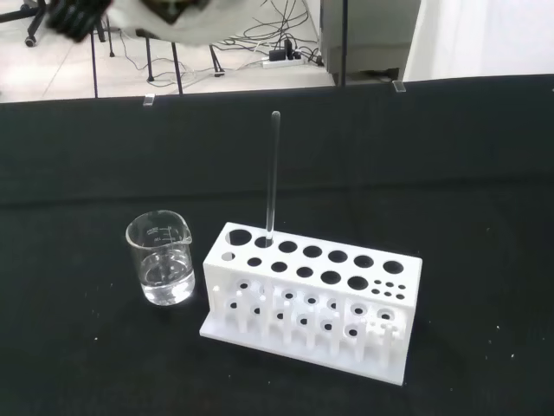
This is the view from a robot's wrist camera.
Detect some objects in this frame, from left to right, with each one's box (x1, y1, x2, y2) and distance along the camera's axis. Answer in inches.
1. glass beaker: [126, 211, 195, 306]; 25.8 in
2. white power strip: [200, 223, 422, 385]; 21.5 in
3. white power strip: [262, 57, 306, 68]; 114.9 in
4. glass stirring rod: [266, 111, 280, 248]; 20.0 in

